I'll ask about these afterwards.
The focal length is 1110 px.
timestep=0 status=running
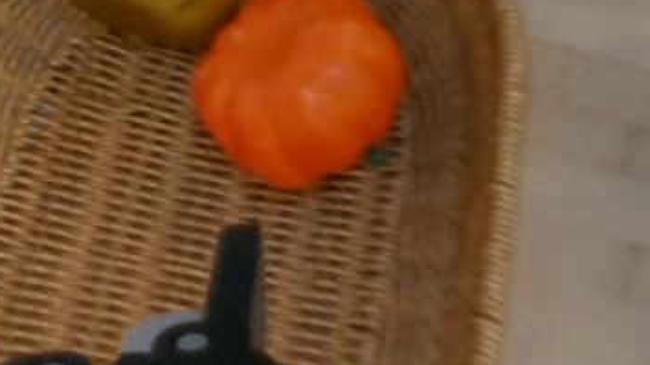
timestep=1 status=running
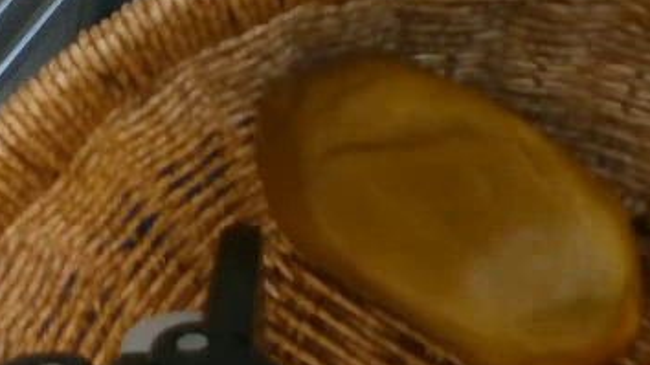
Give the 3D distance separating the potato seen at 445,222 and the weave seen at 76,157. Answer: 8.0cm
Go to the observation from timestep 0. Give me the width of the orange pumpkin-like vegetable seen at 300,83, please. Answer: 7.7cm
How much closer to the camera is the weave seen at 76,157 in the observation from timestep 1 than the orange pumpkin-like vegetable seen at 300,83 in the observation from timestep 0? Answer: 16.1cm
